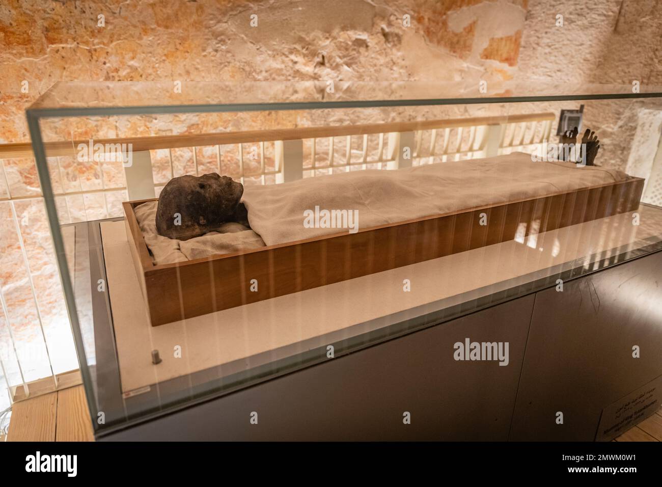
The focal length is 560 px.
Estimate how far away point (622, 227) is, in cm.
205.4
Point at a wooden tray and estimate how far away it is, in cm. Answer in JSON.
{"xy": [353, 249], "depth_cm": 155.3}
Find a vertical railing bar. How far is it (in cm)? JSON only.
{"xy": [33, 289], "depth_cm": 238.1}
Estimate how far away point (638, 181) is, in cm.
210.3
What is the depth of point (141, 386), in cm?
123.4
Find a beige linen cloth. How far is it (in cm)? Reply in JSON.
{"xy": [384, 198], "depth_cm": 169.2}
